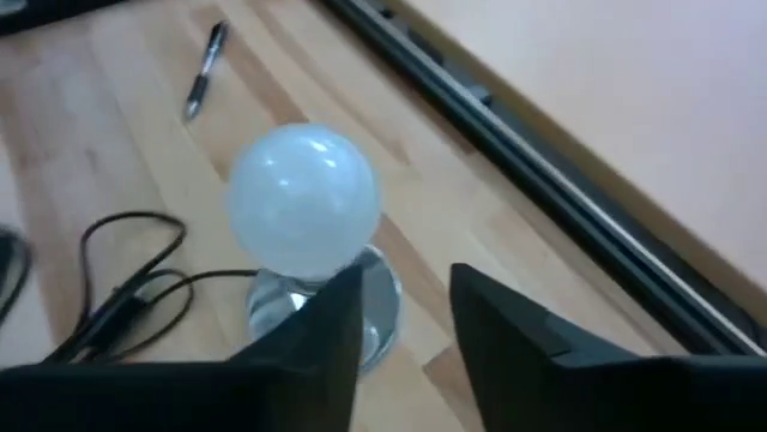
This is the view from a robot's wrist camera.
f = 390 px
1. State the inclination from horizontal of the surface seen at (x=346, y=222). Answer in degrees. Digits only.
57
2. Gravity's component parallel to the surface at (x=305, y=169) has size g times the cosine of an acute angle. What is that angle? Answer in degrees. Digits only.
72
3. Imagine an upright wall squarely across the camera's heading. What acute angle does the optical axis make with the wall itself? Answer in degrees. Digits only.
31
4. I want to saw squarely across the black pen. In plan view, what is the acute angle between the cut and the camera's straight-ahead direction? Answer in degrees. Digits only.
89
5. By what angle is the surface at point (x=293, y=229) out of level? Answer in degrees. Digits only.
51
